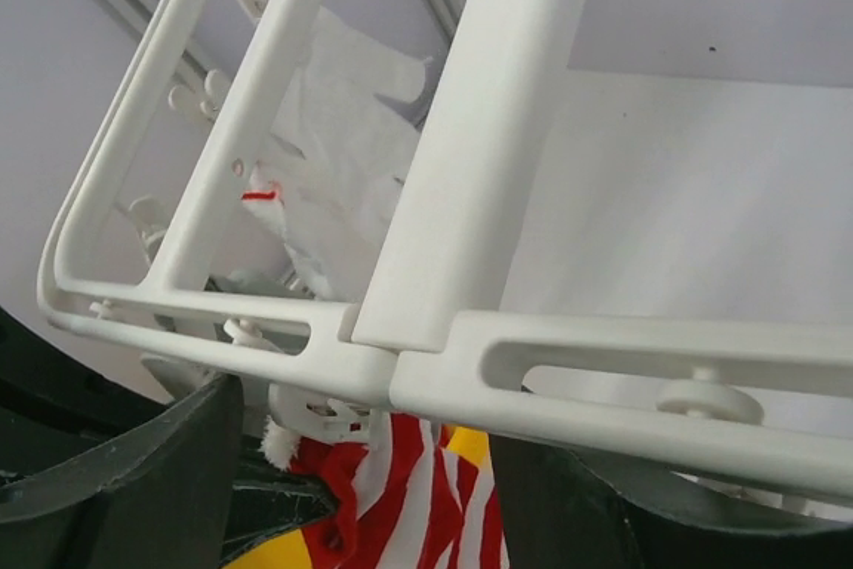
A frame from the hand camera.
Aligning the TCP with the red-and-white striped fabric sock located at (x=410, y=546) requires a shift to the right.
